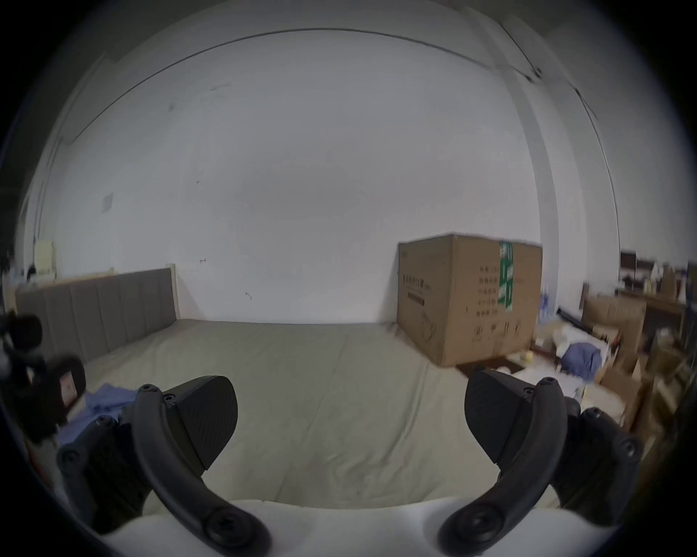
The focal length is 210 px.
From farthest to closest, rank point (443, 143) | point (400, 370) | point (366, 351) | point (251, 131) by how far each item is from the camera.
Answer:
point (443, 143) → point (251, 131) → point (366, 351) → point (400, 370)

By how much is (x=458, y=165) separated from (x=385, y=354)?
1347 millimetres

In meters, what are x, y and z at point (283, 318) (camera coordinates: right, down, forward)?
(-0.403, 0.245, 1.230)

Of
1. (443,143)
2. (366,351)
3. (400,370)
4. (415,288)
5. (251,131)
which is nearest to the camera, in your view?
(400,370)

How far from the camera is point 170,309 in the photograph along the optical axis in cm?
104.3

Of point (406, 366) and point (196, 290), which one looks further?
point (196, 290)

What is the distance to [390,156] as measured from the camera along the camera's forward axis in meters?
1.17

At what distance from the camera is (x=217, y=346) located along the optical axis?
802mm

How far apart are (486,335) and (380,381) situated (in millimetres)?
448

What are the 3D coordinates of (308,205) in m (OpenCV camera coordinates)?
(-0.237, -0.441, 1.177)

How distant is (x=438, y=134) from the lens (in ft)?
3.83

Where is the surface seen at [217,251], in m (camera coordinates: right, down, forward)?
(-0.842, -0.174, 1.154)

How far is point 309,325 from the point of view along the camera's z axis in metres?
1.18

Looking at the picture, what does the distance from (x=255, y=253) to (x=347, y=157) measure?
82.5 cm

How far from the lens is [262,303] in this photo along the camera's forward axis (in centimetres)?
121.1

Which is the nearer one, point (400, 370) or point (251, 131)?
point (400, 370)

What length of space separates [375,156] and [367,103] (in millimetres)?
466

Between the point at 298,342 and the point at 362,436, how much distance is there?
1.997 feet

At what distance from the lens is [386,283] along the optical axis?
4.139 feet

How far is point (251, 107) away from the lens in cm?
105.3

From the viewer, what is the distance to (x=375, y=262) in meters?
1.24

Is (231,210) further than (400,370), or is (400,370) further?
(231,210)

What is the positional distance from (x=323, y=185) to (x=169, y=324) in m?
1.36
